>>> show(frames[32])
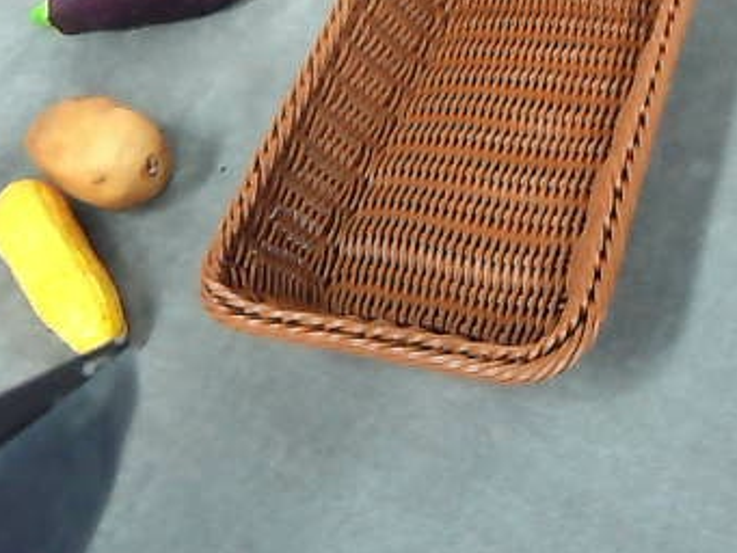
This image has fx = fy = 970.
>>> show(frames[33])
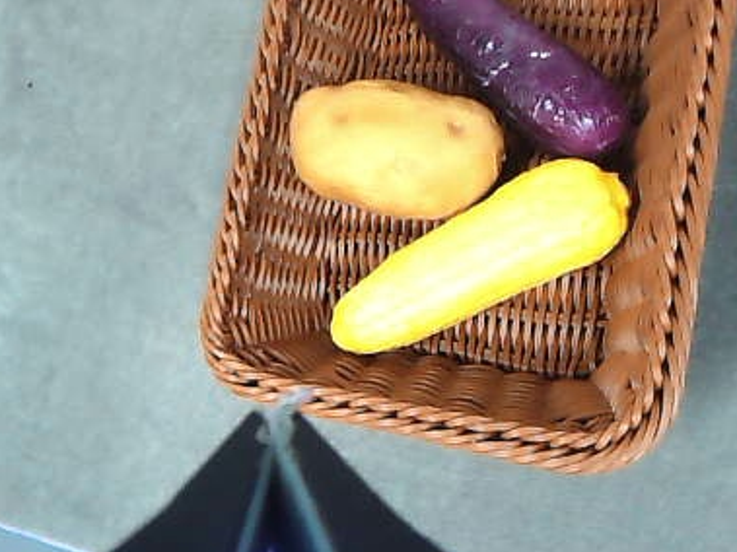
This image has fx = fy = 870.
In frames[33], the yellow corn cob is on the right.
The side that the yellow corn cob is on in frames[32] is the left.
